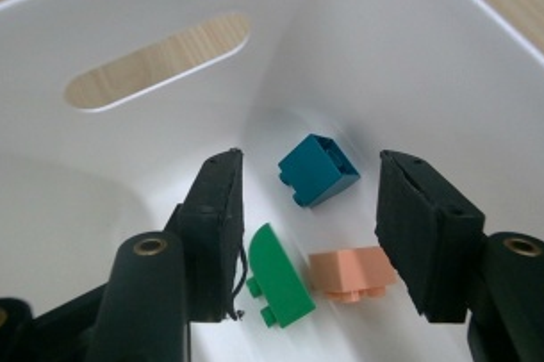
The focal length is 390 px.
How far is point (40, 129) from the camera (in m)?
0.16
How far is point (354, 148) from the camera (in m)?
0.23
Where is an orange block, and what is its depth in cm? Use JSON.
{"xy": [350, 273], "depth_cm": 19.1}
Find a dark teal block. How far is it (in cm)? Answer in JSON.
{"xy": [320, 172], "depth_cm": 21.8}
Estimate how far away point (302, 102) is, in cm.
23.3
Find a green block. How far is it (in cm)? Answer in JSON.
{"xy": [280, 273], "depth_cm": 20.4}
